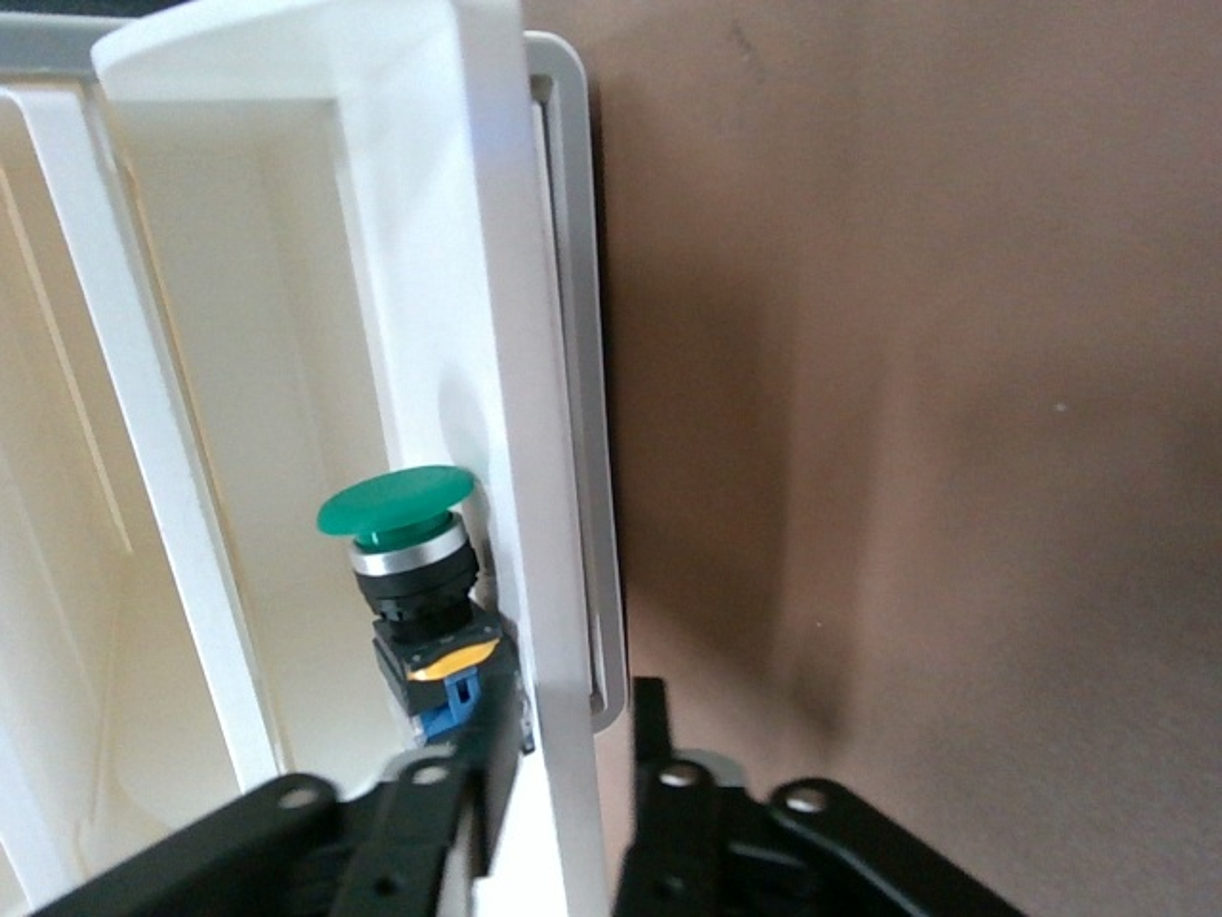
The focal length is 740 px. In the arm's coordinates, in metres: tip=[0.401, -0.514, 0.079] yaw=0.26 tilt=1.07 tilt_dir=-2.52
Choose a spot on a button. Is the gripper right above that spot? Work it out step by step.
Button: pixel (411, 575)
Spot straight below the gripper: (570, 746)
Gap right in the picture ≈ -0.041 m
Gap up in the picture ≈ 0.029 m
Picture right, in the arm's axes = (cos(yaw), sin(yaw)) = (cos(0.26), sin(0.26)) = (0.966, 0.257)
Picture up, in the arm's axes = (-sin(yaw), cos(yaw)) = (-0.257, 0.966)
Move = gap right * picture right + gap up * picture up = -0.041 * (0.966, 0.257) + 0.029 * (-0.257, 0.966) = (-0.047, 0.017) m
Target = tip + move = (0.401, -0.514) + (-0.047, 0.017) = (0.354, -0.497) m
Distance to move = sqrt((-0.047)^2 + 0.017^2) = 0.050 m
Lined up (within 0.02 m)? 0.050 >= 0.02, so no
